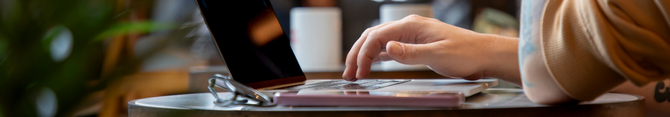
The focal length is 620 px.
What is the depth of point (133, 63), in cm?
26.6
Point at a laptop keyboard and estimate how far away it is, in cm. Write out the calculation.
Location: (346, 85)
Opposite edges: (281, 89), (408, 81)
Span in the image = sqrt((408 - 281)^2 + (89 - 81)^2) = 127 px
Real span: about 11.3 cm
Distance from the camera = focal length * real span / span in the image = 620 * 11.3 / 127 = 55.2 cm
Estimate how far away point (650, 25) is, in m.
0.383
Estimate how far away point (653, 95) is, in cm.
60.7
